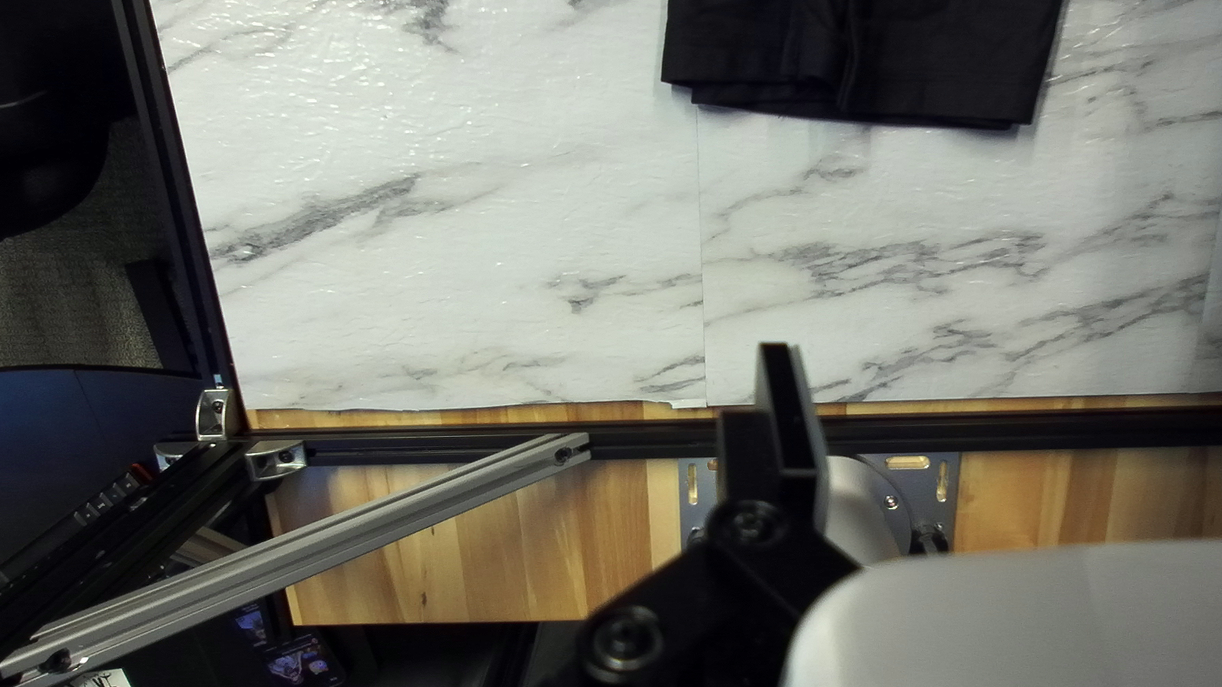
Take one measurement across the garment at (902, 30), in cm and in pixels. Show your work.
True size ≈ 20.8 cm
Edges: (666, 30), (1053, 30)
Size in pixels = 1053 - 666 = 387 px
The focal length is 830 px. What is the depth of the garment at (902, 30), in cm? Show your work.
Depth = focal length · true size / size in pixels = 830 · 20.8 / 387 = 44.6 cm
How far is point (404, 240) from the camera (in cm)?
50.9
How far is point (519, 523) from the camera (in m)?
0.58
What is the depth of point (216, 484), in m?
0.50
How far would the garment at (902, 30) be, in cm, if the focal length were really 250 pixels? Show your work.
Depth = focal length · true size / size in pixels = 250 · 20.8 / 387 = 13.4 cm
